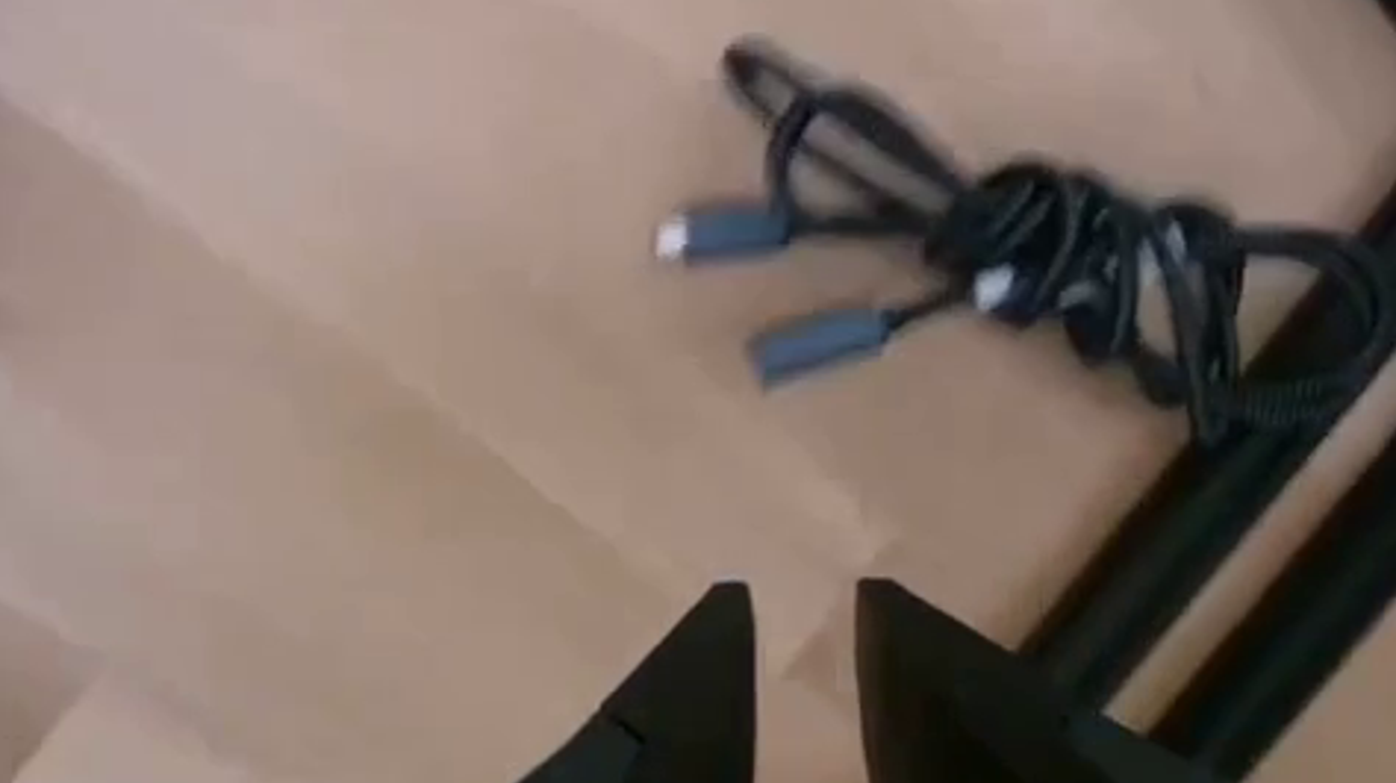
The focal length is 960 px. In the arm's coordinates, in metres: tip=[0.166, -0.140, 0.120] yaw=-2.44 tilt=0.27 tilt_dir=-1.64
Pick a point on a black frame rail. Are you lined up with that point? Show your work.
Black frame rail: at (1317, 604)
Going straight down, the gripper lands at: (655, 450)
Offset right in the picture ≈ 0.191 m
Offset up in the picture ≈ -0.049 m
Picture right, in the arm's axes = (cos(yaw), sin(yaw)) = (cos(-2.44), sin(-2.44)) = (-0.764, -0.645)
Picture up, in the arm's axes = (-sin(yaw), cos(yaw)) = (0.645, -0.764)
Move = offset right · picture right + offset up · picture up = 0.191 · (-0.764, -0.645) + (-0.049) · (0.645, -0.764) = (-0.178, -0.086) m
Goal = tip + move = (0.166, -0.140) + (-0.178, -0.086) = (-0.012, -0.226) m
Length of the move = √((-0.178)² + (-0.086)²) = 0.198 m
Lined up (within 0.02 m)? 0.198 ≥ 0.02, so no
